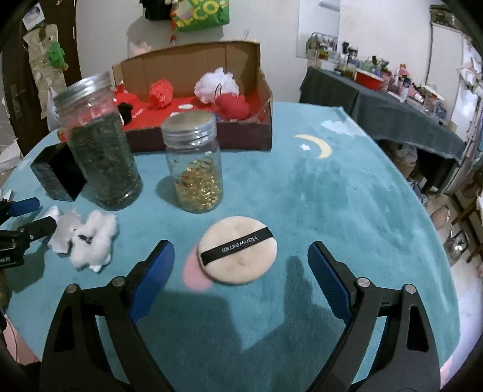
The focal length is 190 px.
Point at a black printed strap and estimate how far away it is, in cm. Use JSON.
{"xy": [262, 234], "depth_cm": 12.9}
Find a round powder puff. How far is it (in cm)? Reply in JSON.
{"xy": [242, 267], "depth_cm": 11.3}
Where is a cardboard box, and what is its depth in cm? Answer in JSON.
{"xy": [178, 64], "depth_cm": 34.7}
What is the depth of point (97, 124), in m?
0.107
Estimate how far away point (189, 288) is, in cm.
11.2
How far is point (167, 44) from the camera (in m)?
0.886
